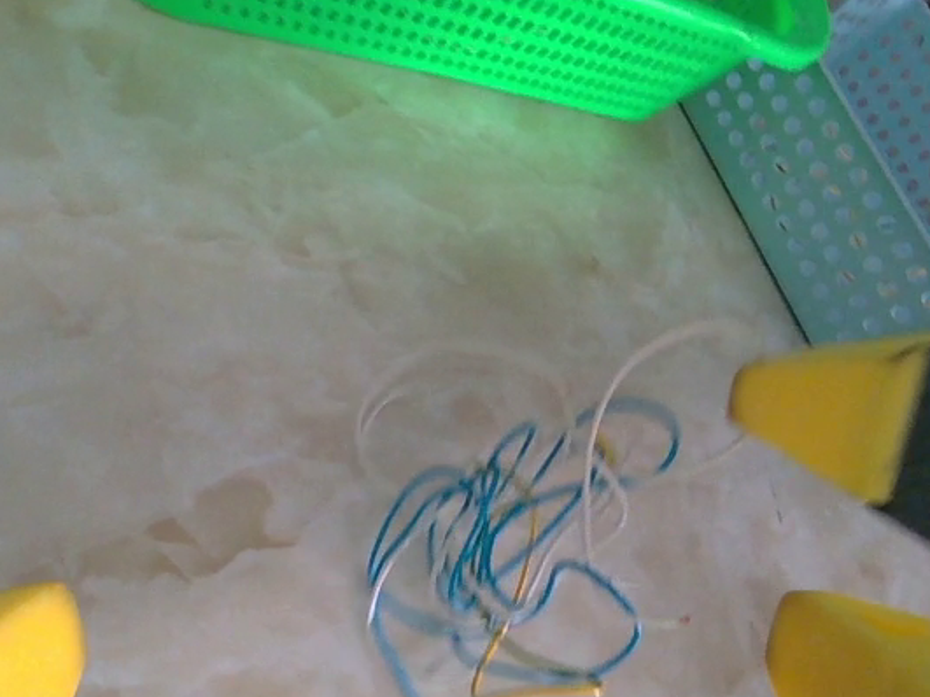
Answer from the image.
Input: Want the light blue perforated plastic basket seen at (853, 160) closer to the image centre? Push it from which side, left or right?
[A] right
[B] left
Output: [A]
Input: Pushing it away from the image centre, which direction does the green basket seen at (615, 32) go: left or right?
[A] right
[B] left
Output: [A]
